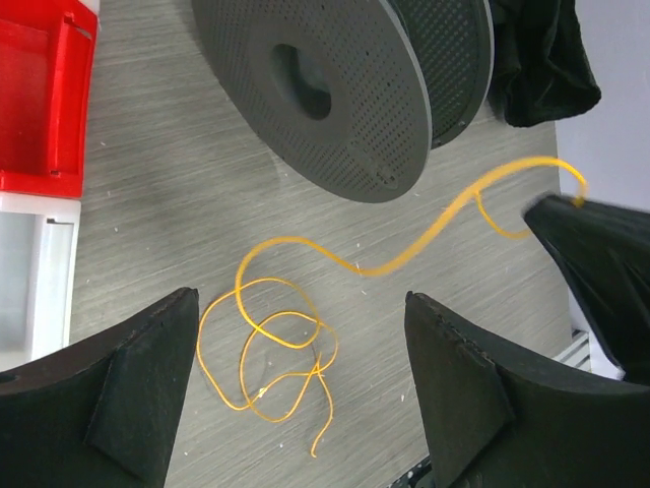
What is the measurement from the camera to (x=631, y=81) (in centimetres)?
57.1

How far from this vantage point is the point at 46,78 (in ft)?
0.947

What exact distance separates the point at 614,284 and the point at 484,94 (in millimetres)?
140

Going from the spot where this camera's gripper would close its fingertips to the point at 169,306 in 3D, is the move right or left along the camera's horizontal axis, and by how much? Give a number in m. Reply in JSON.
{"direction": "left", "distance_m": 0.035}

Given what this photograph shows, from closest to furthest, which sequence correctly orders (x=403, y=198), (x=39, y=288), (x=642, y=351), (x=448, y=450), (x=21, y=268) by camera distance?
(x=448, y=450) < (x=642, y=351) < (x=39, y=288) < (x=21, y=268) < (x=403, y=198)

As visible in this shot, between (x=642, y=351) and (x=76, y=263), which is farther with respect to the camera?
(x=76, y=263)

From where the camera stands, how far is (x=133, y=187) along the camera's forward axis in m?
0.329

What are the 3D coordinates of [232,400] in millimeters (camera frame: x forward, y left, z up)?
(392, 84, -141)

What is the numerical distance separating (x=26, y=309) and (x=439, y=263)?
412 mm

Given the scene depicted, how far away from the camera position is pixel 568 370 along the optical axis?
3.22 inches

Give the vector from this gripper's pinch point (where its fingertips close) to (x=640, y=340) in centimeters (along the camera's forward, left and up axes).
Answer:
(3.7, -13.9, -2.1)

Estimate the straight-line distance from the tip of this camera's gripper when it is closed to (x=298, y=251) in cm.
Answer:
26.7

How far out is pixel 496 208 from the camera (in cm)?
57.4

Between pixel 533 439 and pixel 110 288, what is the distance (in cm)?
32.5

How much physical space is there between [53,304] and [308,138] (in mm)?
205

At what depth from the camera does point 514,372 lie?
0.078 m

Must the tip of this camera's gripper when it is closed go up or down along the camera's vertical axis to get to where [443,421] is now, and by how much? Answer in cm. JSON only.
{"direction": "down", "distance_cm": 2.5}

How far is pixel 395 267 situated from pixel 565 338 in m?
0.391

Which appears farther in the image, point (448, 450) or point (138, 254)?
point (138, 254)

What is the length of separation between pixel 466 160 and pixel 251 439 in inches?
15.41

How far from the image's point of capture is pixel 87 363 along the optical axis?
0.080m

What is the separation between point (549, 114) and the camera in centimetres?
49.8

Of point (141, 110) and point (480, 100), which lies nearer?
point (480, 100)

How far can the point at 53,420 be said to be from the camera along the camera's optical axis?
6.2 cm

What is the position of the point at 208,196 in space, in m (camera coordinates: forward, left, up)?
(0.362, 0.097, 0.039)

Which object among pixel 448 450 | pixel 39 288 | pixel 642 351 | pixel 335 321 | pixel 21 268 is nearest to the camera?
pixel 448 450

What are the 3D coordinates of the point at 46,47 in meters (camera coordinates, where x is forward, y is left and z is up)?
(0.286, 0.188, 0.133)
